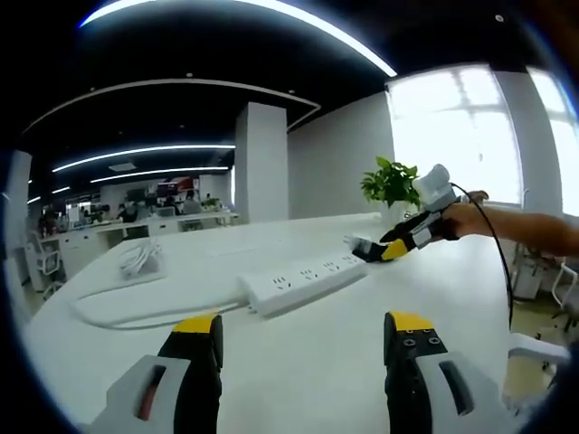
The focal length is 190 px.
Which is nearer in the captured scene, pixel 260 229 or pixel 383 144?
pixel 260 229

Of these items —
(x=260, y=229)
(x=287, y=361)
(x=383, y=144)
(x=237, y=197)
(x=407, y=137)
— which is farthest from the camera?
(x=237, y=197)

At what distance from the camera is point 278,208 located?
2984 mm

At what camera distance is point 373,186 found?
3.242ft

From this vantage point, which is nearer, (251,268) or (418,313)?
(418,313)

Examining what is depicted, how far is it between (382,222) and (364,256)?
670mm

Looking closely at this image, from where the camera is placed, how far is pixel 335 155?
2.906 m

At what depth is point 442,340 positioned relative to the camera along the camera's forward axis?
0.397 ft

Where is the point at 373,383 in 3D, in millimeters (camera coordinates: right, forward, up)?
(55, 98, -115)

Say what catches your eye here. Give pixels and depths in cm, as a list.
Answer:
- green potted plant [391,181]: 84.6 cm
- large white table [298,380]: 11.1 cm
- long white rectangular power strip [303,282]: 24.4 cm

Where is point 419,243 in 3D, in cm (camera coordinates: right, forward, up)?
(21.2, 28.5, -2.7)

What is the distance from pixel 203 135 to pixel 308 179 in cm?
265.3

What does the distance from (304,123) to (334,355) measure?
3926 millimetres

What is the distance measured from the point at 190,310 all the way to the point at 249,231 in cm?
62.6

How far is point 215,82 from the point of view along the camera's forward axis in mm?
1893

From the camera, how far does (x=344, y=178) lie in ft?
9.269

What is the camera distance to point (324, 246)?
1.723 feet

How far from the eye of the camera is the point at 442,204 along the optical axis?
0.858 feet
